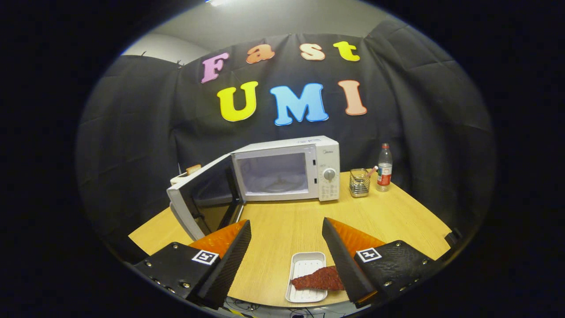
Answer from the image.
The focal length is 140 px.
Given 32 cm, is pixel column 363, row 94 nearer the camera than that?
No.
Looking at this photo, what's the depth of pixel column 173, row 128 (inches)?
Maybe 33.2 in.
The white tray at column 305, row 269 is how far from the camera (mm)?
Looks like 238 mm.
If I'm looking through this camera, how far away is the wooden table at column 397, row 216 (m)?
It's 0.324 m away.
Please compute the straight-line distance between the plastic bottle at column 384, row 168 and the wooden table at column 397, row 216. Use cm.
Roughly 23.1 cm in a straight line.
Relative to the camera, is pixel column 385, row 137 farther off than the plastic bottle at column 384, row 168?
Yes.
